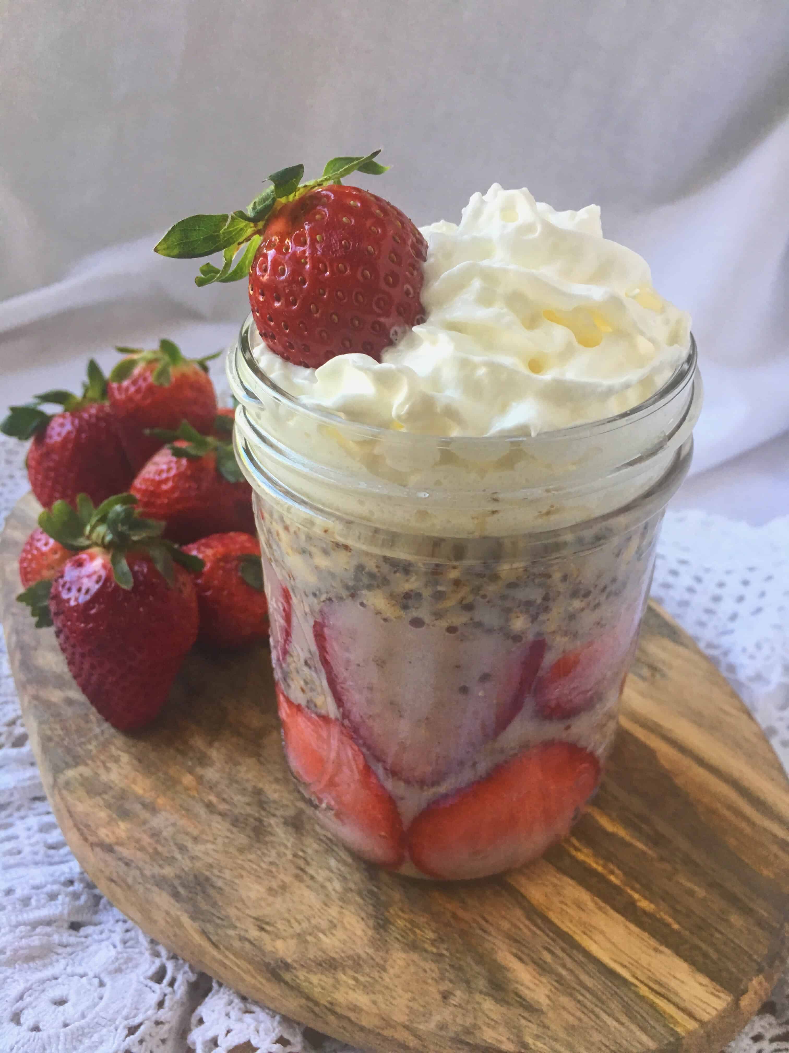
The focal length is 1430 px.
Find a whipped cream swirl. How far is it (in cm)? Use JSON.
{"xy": [511, 332], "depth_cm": 24.8}
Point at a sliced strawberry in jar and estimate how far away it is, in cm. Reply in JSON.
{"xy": [422, 688], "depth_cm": 26.6}
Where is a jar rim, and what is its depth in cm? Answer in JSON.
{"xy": [470, 439], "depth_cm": 23.5}
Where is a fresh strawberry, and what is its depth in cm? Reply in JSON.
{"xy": [316, 262], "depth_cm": 24.6}
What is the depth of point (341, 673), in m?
0.274
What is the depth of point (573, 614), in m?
0.262
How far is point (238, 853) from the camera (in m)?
0.308
